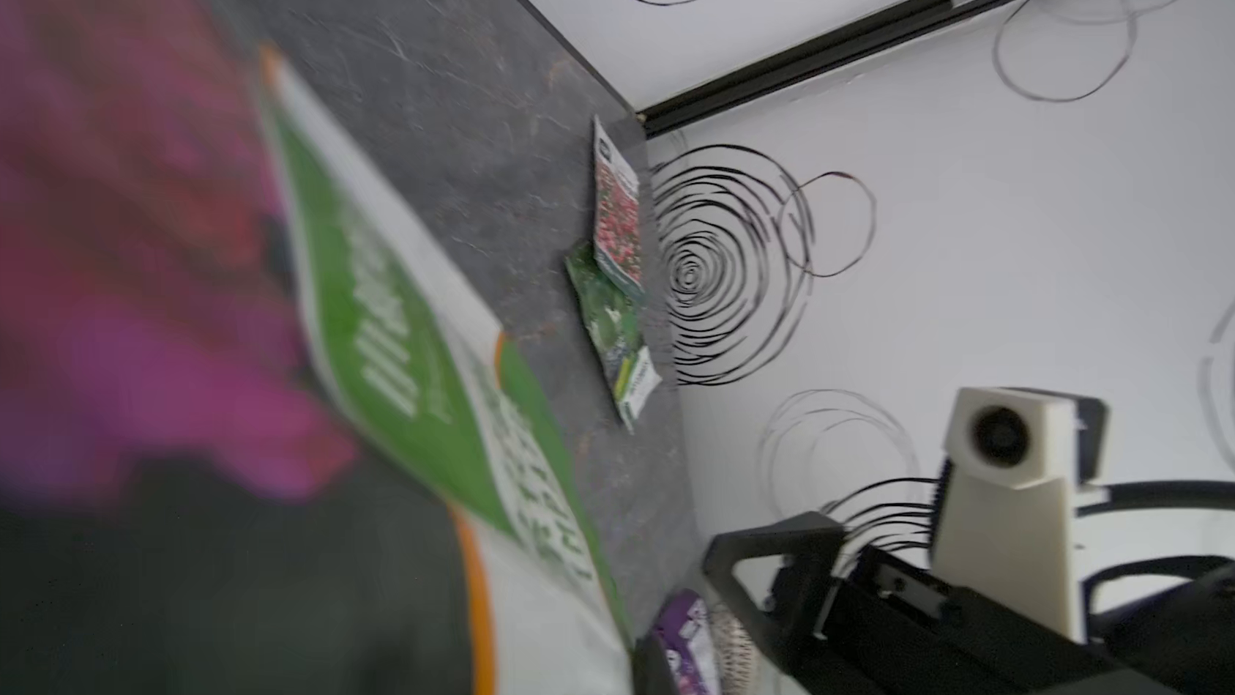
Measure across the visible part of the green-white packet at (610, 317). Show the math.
Actual size ≈ 17.6 cm
Edge pixels: (581, 241), (644, 402)
Size in pixels = sqrt((644 - 581)^2 + (402 - 241)^2) = 173 px
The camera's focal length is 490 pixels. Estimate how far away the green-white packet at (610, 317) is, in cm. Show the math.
Depth = focal length * actual size / size in pixels = 490 * 17.6 / 173 = 49.8 cm
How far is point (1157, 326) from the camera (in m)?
0.50
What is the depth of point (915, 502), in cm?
59.3
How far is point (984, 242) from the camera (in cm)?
55.8
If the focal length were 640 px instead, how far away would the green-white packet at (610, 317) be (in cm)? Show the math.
Depth = focal length * actual size / size in pixels = 640 * 17.6 / 173 = 65.1 cm
